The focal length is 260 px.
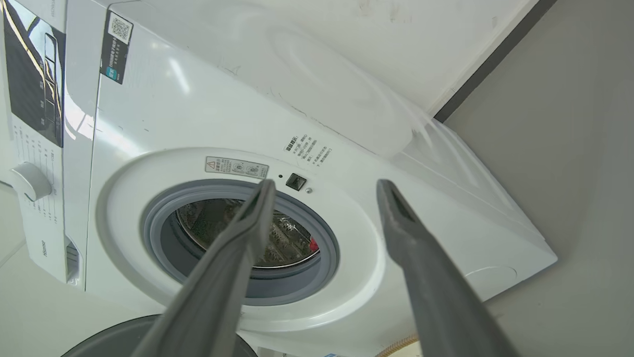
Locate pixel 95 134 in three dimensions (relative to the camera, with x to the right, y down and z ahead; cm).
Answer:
(-26.8, -5.3, 30.5)

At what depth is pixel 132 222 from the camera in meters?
0.422

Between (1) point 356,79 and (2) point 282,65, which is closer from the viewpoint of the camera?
(2) point 282,65

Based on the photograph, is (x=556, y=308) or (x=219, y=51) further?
(x=556, y=308)

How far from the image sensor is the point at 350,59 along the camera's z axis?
2.658 ft

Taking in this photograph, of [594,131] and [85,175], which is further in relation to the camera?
[594,131]

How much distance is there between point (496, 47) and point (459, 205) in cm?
67.7

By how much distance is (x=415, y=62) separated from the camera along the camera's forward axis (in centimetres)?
80.0

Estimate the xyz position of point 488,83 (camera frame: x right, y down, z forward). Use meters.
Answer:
(0.547, -0.304, 0.788)

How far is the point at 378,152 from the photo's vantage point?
31.5 cm

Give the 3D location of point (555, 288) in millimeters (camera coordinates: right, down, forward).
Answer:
(416, 193, 426)

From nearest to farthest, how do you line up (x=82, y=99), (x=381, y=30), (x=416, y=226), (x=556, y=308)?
1. (x=416, y=226)
2. (x=82, y=99)
3. (x=556, y=308)
4. (x=381, y=30)

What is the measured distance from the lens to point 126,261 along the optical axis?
0.490m

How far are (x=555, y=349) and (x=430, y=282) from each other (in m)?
0.540

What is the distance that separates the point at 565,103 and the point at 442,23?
39.0 centimetres

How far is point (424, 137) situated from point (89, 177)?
1.886 feet

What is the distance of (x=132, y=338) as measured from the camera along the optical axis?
482 millimetres

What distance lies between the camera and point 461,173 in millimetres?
480

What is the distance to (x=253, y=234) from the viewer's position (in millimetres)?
85

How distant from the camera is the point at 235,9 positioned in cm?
44.7

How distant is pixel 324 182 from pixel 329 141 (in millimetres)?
75

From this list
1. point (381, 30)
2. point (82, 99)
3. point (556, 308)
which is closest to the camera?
point (82, 99)

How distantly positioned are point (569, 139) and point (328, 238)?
0.545m
